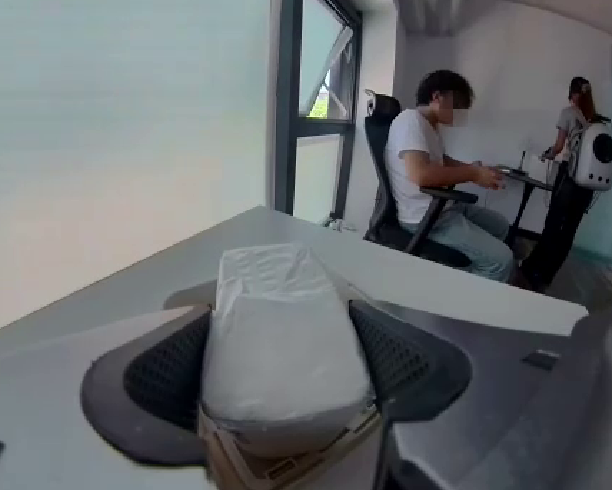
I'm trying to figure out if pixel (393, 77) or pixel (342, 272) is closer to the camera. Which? pixel (342, 272)
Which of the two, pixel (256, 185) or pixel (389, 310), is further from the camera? pixel (256, 185)
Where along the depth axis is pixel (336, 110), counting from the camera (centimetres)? 140.1 cm
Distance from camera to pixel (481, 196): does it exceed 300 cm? no
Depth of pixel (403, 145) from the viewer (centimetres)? 80.0 cm
